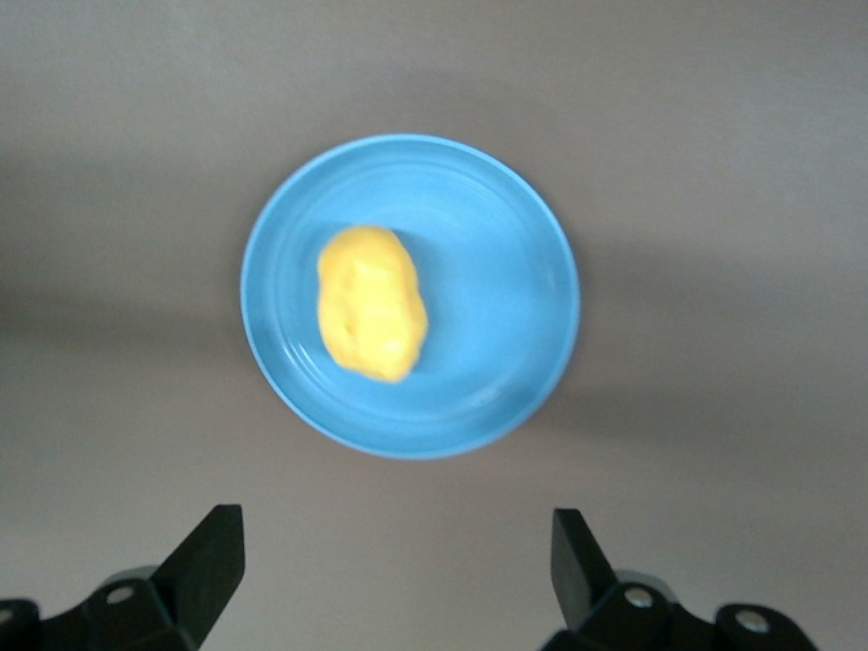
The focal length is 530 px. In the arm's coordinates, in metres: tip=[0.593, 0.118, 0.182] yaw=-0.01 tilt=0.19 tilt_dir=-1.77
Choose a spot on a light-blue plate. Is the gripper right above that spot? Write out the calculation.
Light-blue plate: pixel (486, 244)
Where the gripper would land: (427, 338)
Error right in the picture ≈ 0.036 m
Error up in the picture ≈ 0.059 m
Picture right, in the arm's axes = (cos(yaw), sin(yaw)) = (cos(-0.01), sin(-0.01)) = (1.000, -0.010)
Picture up, in the arm's axes = (-sin(yaw), cos(yaw)) = (0.010, 1.000)
Move = error right · picture right + error up · picture up = 0.036 · (1.000, -0.010) + 0.059 · (0.010, 1.000) = (0.037, 0.059) m
New position = tip + move = (0.593, 0.118) + (0.037, 0.059) = (0.630, 0.177) m
Distance to move = √(0.037² + 0.059²) = 0.070 m
Lined up (within 0.02 m)? 0.070 ≥ 0.02, so no
